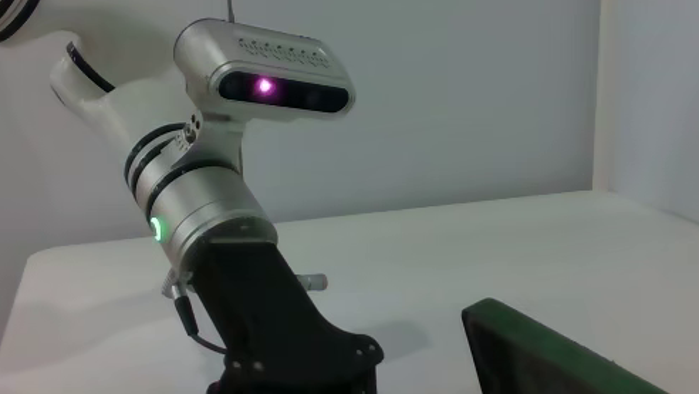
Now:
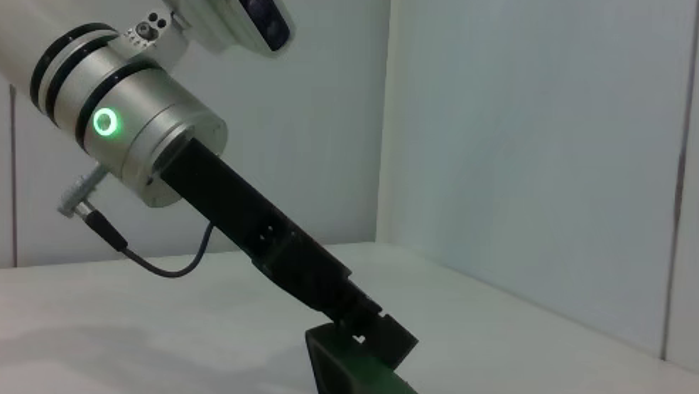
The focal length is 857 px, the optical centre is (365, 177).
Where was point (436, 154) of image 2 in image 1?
[661, 96]
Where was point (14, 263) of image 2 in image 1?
hidden
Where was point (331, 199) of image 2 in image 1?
[545, 148]
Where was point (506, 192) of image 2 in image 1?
out of view
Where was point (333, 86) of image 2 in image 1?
[544, 29]
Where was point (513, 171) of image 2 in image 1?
out of view
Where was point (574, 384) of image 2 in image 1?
out of view
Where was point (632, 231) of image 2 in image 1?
out of view
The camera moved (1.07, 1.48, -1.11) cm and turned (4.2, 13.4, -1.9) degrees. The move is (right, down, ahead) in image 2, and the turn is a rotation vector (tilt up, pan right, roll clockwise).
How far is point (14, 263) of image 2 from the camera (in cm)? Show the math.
Match in image 1: hidden, so can't triangulate
Depth ~ 79.7 cm
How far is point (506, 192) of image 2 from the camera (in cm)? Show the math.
Match in image 1: out of view, so can't triangulate
Depth ~ 79.6 cm
